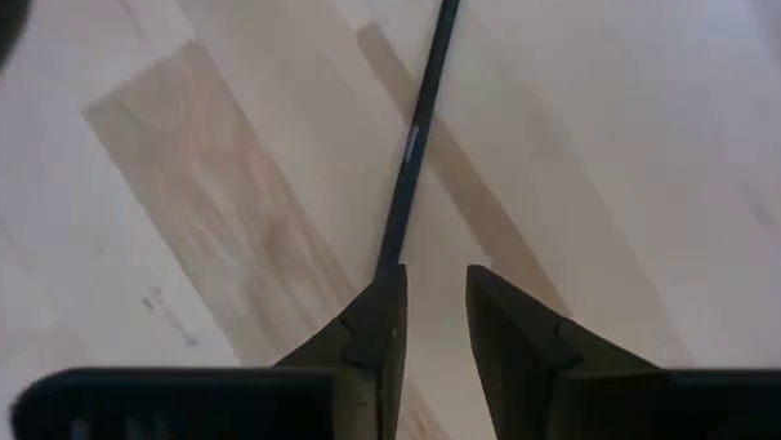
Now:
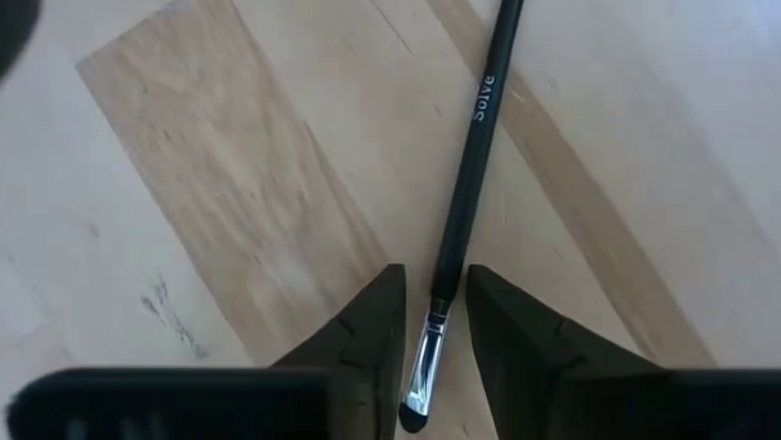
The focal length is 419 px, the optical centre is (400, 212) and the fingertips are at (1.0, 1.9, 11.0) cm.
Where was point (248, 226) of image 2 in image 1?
[229, 241]
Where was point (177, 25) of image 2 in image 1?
[167, 79]
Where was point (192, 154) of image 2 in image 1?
[182, 184]
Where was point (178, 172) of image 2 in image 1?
[170, 198]
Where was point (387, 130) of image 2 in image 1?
[338, 167]
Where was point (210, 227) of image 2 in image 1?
[197, 242]
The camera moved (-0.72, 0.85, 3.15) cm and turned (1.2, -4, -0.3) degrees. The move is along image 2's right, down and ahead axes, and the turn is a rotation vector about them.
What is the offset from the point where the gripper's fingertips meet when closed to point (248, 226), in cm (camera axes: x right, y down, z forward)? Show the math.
Same point in image 1: (229, 241)
Lens distortion: small
Corrected for the turn = (229, 241) rotated by (-1.2, 4, 0.3) degrees = (262, 248)
Disparity in y = 248 − 226 = 22 px
Pixels from centre = 248 − 212 = 36 px
Depth = (focal length × move down − pixels from centre × move ahead) ÷ disparity = (419 × 0.85 − 36 × 3.15) ÷ 22 = (356.15 − 113.4) ÷ 22 = 242.75 ÷ 22 = 11.0 cm
Right of the camera = (x − centre x) × depth ÷ focal length = (248 − 400) × 11.0 ÷ 419 = -4.0 cm
Down from the camera = (y − centre y) × depth ÷ focal length = (226 − 212) × 11.0 ÷ 419 = 0.4 cm
Offset = (right, down, depth) − fingertips = (-4.0, 0.4, 11.0) − (1.0, 1.9, 11.0) = (-5.0, -1.5, 0.0) cm
Between the fingers? no
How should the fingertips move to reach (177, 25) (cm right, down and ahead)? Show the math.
Same point in image 1: (167, 79)
Lens distortion: small
Corrected for the turn = (167, 79) rotated by (-1.2, 4, 0.3) degrees = (206, 92)
Disparity in y = 92 − 25 = 67 px
Pixels from centre = 92 − 212 = -120 px
Depth = (focal length × move down − pixels from centre × move ahead) ÷ disparity = (419 × 0.85 − (-120) × 3.15) ÷ 67 = (356.15 − (-378)) ÷ 67 = 734.15 ÷ 67 = 11.0 cm
Right of the camera = (x − centre x) × depth ÷ focal length = (177 − 400) × 11.0 ÷ 419 = -5.9 cm
Down from the camera = (y − centre y) × depth ÷ focal length = (25 − 212) × 11.0 ÷ 419 = -4.9 cm
Offset = (right, down, depth) − fingertips = (-5.9, -4.9, 11.0) − (1.0, 1.9, 11.0) = (-6.9, -6.8, 0.0) cm
Between the fingers? no
